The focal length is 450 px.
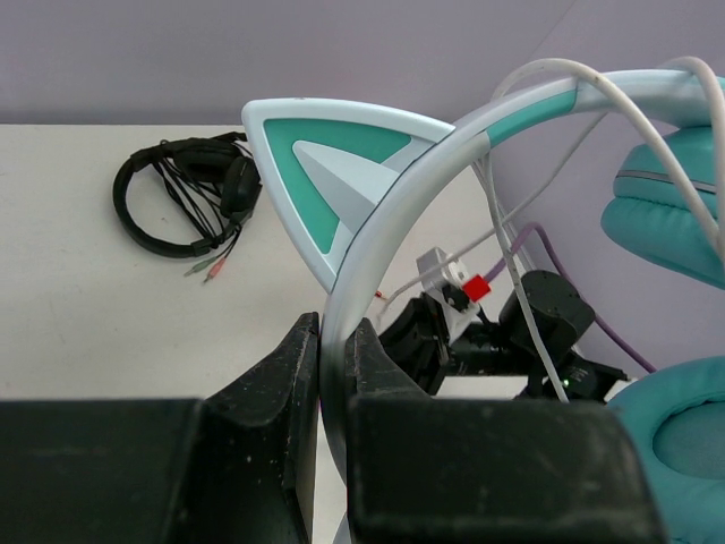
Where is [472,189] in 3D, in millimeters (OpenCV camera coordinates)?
(232, -169, 868)

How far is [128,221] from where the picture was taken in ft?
1.83

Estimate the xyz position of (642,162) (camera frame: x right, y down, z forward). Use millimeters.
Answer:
(82, -32, 124)

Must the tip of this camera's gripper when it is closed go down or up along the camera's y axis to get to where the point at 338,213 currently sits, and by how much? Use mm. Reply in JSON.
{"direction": "up", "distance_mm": 33}

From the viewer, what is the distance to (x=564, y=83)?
106 millimetres

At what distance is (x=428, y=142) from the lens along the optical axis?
11.3 centimetres

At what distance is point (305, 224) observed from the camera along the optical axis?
0.391 ft

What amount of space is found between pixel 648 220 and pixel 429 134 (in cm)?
6.8

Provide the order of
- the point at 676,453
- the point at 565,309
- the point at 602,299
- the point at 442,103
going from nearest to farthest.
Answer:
the point at 676,453 → the point at 565,309 → the point at 602,299 → the point at 442,103

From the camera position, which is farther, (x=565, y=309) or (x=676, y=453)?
(x=565, y=309)

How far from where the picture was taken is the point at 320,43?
64.4 centimetres

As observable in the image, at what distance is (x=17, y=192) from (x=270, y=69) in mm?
375

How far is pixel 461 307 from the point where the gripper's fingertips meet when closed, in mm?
258

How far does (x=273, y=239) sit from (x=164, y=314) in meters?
0.19

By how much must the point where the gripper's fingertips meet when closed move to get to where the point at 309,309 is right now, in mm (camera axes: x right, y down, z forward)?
(-57, 30, 476)

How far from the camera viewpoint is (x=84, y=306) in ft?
1.71

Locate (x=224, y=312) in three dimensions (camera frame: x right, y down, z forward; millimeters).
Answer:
(-168, 47, 580)

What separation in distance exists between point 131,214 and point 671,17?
800 millimetres

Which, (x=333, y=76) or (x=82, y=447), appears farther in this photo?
(x=333, y=76)

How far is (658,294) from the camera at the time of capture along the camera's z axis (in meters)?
0.69

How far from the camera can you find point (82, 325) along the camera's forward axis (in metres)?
0.51

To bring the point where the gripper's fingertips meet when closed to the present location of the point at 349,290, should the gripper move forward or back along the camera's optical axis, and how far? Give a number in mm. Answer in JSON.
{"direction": "back", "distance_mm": 31}

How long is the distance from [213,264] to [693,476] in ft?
1.82

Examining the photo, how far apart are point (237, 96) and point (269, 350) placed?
0.40m

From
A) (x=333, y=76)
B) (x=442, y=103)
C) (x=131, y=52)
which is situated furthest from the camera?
(x=442, y=103)

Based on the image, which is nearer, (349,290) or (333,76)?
(349,290)

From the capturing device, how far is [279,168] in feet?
0.38
